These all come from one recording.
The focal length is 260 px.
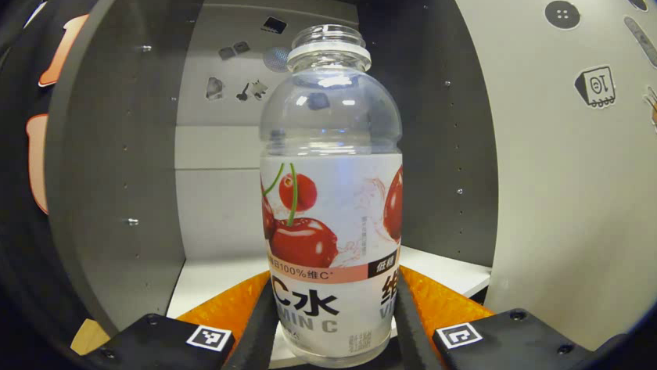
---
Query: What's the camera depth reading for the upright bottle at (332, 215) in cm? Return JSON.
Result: {"estimate_cm": 8.3}
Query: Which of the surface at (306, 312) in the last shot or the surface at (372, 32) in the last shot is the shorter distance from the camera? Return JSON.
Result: {"estimate": "surface at (306, 312) in the last shot"}
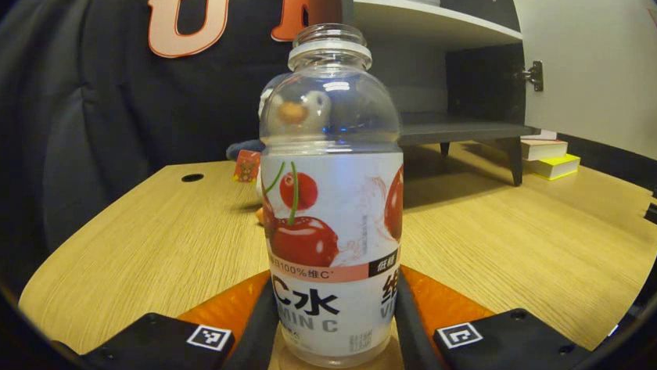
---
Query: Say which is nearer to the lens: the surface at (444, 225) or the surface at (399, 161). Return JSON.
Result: {"estimate": "surface at (399, 161)"}
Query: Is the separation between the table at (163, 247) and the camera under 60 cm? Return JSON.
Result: {"estimate": true}
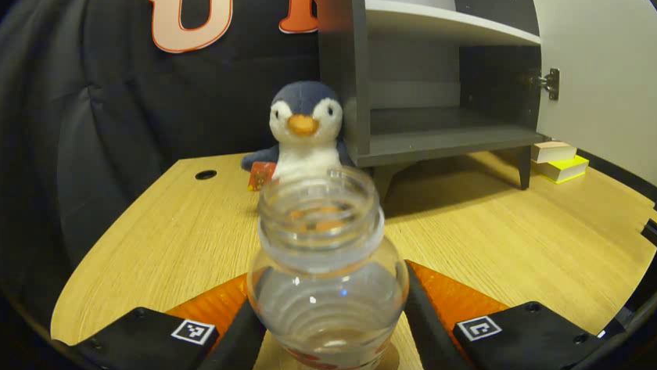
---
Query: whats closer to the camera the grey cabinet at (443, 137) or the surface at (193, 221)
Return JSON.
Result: {"estimate": "grey cabinet at (443, 137)"}
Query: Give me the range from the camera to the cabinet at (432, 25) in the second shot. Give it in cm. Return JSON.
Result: {"estimate_cm": 28.6}
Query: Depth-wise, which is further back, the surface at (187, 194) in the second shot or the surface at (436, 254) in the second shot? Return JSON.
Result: {"estimate": "surface at (187, 194) in the second shot"}
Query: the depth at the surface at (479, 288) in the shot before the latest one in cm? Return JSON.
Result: {"estimate_cm": 19.4}
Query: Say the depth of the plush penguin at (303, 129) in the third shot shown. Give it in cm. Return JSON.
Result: {"estimate_cm": 30.0}
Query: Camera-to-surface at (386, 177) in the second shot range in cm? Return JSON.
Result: {"estimate_cm": 9.2}
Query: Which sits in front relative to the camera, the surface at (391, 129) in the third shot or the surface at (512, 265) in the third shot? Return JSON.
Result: {"estimate": "surface at (512, 265) in the third shot"}
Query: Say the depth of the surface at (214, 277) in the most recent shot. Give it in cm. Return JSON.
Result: {"estimate_cm": 27.3}
